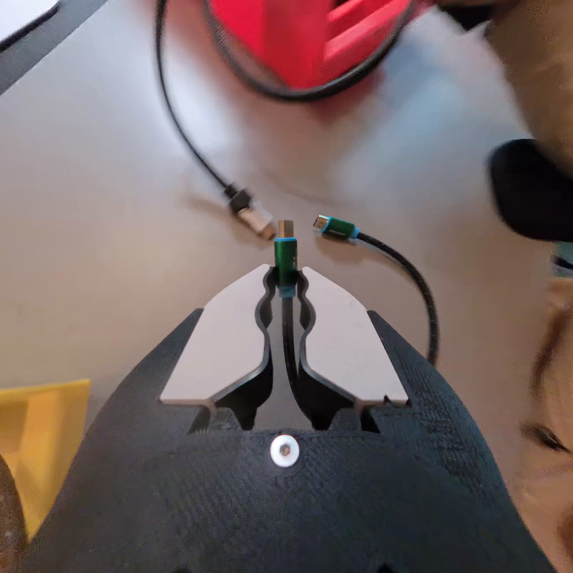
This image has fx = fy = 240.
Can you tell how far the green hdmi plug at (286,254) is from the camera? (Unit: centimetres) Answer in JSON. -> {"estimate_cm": 12.8}
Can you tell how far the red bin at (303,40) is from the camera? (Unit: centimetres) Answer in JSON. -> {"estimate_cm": 21.1}
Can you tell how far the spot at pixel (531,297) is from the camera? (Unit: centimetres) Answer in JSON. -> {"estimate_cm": 26.8}
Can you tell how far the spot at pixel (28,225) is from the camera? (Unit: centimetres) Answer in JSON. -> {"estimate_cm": 18.6}
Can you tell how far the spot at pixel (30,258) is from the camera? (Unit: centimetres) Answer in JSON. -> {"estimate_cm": 18.2}
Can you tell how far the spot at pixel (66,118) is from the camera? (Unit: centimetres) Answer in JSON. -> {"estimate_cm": 20.8}
